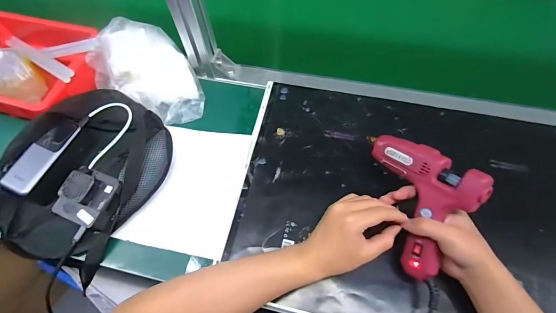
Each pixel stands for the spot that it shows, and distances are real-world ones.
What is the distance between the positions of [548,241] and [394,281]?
227 mm

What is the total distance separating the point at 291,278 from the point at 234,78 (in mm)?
367

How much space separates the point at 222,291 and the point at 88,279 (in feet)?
0.756

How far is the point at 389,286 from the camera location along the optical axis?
15.80 inches

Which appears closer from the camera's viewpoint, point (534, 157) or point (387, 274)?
point (387, 274)

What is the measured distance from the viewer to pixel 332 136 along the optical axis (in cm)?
50.9

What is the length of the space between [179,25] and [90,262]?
0.373 m

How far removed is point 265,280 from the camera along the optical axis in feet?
1.216

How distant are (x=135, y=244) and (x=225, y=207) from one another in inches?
5.59

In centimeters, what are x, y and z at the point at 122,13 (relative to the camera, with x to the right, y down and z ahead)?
(-63.9, -58.5, 126.7)

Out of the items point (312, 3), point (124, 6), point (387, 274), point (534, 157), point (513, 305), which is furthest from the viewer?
point (124, 6)

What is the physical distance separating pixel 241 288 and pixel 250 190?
0.481 feet

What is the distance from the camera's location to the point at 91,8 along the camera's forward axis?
125.3cm

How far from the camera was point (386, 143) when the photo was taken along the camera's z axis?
0.423 metres

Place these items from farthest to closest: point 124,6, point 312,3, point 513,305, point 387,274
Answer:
point 124,6 > point 312,3 > point 387,274 > point 513,305

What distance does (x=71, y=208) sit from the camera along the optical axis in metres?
0.440

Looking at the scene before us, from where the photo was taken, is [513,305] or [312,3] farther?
[312,3]

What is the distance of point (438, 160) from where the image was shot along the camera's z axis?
0.371m

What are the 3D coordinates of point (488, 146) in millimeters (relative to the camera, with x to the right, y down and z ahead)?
(330, -15, 494)

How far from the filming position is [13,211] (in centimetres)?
45.5

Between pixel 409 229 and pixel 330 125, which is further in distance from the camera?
pixel 330 125

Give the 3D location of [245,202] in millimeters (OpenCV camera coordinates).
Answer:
(-49, 70, 460)

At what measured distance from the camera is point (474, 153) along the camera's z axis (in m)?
0.496
